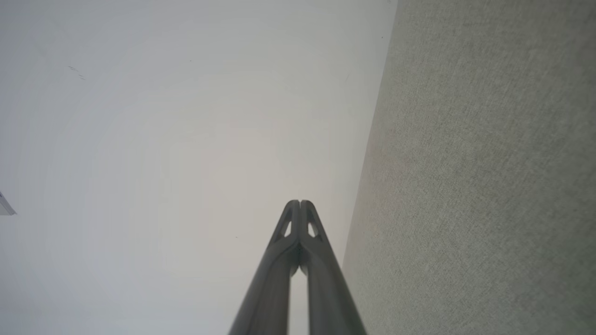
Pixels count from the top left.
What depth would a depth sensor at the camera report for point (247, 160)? 0.570 m
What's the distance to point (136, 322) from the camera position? 0.811 m
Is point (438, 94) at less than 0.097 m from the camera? No
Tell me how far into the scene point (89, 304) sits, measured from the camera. 0.739 m
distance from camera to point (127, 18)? 0.429 m
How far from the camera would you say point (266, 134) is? 0.547 m
